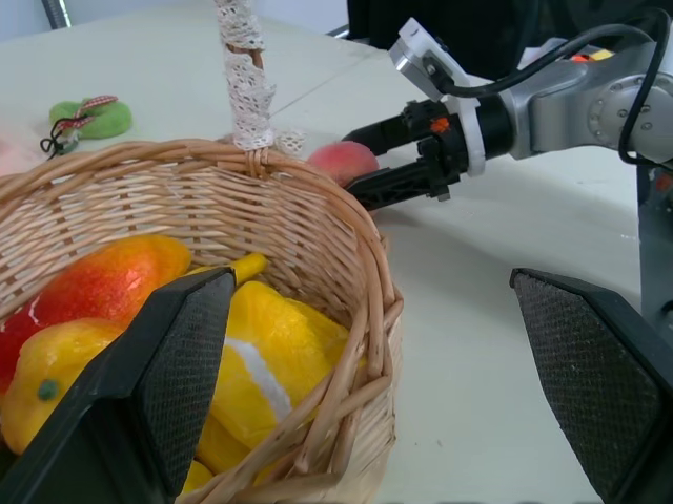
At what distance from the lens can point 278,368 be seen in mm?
176

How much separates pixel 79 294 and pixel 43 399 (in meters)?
0.061

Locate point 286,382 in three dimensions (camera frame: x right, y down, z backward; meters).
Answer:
(-0.021, 0.053, -0.172)

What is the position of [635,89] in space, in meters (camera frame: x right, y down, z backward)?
(0.179, -0.098, -0.246)

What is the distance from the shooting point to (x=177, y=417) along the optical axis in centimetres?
7.0

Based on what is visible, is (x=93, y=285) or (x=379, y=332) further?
(x=93, y=285)

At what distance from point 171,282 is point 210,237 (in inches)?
6.78

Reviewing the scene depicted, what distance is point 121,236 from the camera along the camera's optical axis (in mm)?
236

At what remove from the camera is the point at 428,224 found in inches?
13.37

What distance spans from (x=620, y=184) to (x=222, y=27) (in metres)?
0.412

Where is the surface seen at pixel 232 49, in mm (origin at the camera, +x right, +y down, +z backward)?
(-48, -94, -189)

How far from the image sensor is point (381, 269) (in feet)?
0.502

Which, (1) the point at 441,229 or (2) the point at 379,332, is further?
(1) the point at 441,229

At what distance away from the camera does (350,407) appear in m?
0.111

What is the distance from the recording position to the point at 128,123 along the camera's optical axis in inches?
16.50

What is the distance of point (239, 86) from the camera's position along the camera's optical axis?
19.8 centimetres

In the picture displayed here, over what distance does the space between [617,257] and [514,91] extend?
16.4 centimetres

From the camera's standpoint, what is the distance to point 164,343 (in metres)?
0.066

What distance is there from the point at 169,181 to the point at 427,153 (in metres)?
0.164

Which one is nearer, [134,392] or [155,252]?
[134,392]

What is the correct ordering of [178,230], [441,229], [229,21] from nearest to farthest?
[229,21]
[178,230]
[441,229]

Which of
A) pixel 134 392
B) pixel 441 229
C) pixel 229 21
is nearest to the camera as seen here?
pixel 134 392

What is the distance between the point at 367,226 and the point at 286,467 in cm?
9.9
